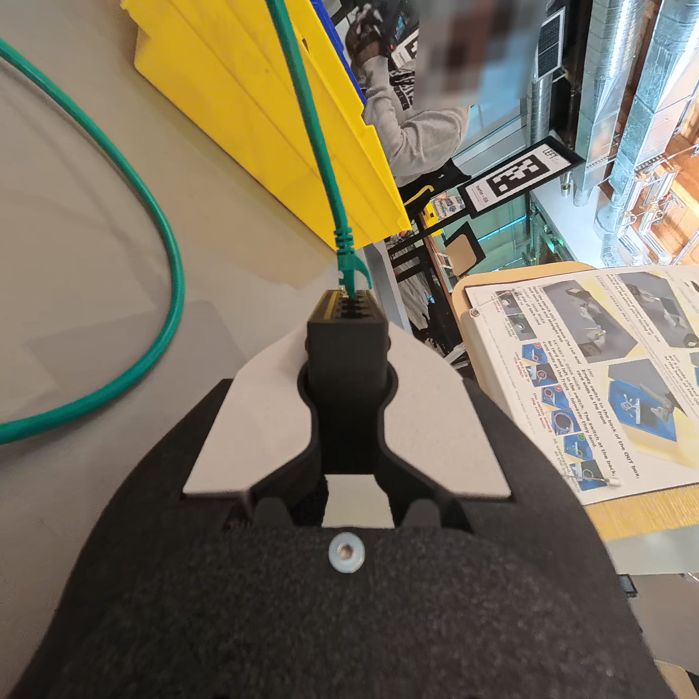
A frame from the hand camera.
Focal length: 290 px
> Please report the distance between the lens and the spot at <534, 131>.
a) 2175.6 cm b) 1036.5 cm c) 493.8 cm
c
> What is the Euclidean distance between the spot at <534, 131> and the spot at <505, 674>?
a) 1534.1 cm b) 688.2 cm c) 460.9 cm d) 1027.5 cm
b
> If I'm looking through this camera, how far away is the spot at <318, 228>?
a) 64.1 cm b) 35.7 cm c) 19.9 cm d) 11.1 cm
b
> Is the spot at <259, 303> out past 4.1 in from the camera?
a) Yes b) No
a
